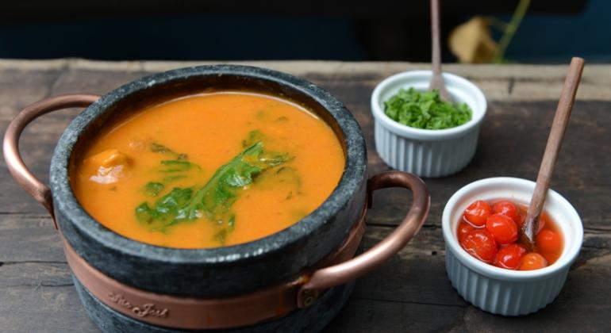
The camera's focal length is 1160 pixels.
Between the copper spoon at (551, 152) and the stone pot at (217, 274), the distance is twenty-three centimetres.
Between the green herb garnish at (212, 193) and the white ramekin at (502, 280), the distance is eighteen centimetres.
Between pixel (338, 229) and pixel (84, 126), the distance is seventeen centimetres.
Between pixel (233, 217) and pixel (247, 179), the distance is three centimetres.
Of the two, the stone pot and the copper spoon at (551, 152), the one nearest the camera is the stone pot.
